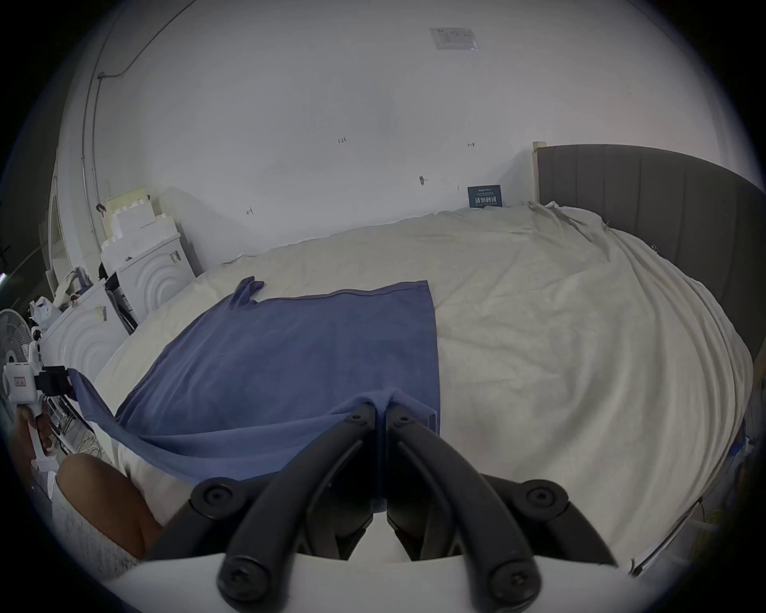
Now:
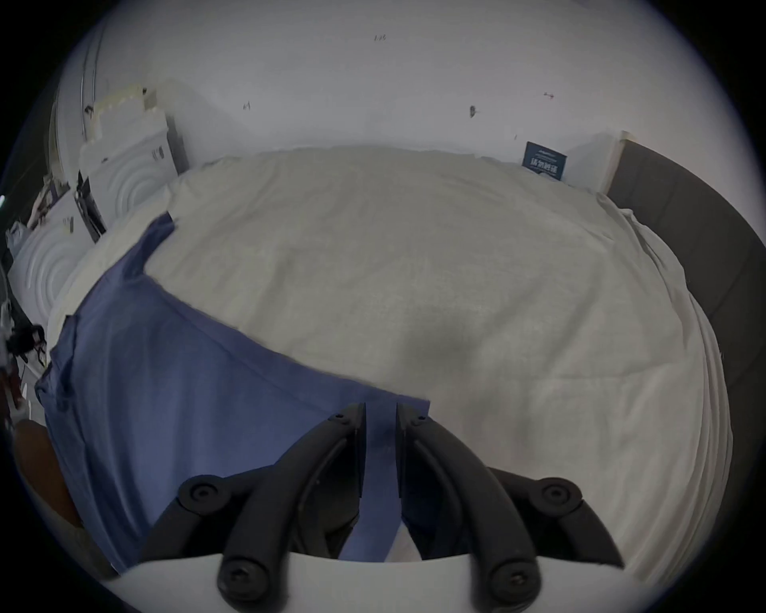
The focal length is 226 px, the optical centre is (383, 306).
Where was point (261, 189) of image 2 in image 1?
[301, 270]
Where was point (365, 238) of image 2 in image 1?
[385, 277]
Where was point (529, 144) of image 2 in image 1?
[469, 188]
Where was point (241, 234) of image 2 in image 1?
[309, 292]
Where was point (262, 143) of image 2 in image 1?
[269, 241]
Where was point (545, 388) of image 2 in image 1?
[490, 301]
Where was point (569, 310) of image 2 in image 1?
[498, 273]
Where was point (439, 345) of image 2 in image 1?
[435, 301]
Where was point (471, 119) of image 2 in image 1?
[422, 186]
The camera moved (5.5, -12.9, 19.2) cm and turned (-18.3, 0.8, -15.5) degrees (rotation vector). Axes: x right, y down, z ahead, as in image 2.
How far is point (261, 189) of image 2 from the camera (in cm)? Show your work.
Same point in image 1: (301, 270)
Lens distortion: too large to triangulate
Depth by eye ≈ 37.4 cm
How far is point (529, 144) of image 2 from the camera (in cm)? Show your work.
Same point in image 1: (469, 188)
Lens distortion: too large to triangulate
Depth by eye ≈ 57.1 cm
